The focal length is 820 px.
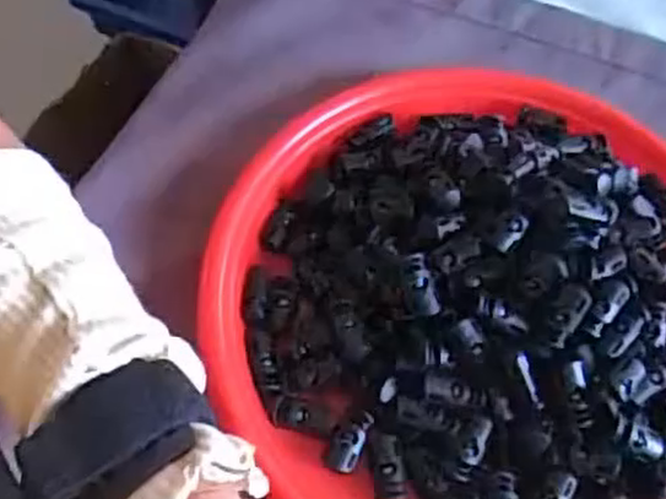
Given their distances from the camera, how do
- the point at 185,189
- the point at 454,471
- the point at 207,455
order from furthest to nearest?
the point at 185,189 > the point at 454,471 > the point at 207,455

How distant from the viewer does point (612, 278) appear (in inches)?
14.11

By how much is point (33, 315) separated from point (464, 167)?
204 mm

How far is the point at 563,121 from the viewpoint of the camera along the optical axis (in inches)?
16.67

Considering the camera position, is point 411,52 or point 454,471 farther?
point 411,52

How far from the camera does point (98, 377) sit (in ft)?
0.835

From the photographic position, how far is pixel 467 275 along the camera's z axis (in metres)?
0.361

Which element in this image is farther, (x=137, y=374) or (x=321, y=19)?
(x=321, y=19)

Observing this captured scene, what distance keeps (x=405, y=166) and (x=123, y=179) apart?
144 millimetres

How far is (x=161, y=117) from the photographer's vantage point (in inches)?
17.17

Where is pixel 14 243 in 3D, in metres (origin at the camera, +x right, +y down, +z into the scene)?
(-0.104, -0.002, 0.272)

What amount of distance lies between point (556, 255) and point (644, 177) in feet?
0.285

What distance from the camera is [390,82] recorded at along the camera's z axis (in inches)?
16.75

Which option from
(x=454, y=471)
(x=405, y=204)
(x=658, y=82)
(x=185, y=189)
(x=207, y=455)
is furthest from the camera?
(x=658, y=82)

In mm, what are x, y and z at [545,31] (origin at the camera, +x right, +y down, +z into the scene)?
(125, -129, 475)

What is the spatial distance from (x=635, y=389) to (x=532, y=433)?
0.156 feet

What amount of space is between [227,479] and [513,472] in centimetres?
14.5

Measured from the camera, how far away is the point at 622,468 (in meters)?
0.339

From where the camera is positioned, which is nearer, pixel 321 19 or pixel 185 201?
pixel 185 201

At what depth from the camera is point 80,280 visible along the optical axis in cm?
27.6

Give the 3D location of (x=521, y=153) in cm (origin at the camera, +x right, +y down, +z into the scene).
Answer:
(9.1, -4.6, 38.9)

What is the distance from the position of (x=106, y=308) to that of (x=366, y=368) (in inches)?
4.98

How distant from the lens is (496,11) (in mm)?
477
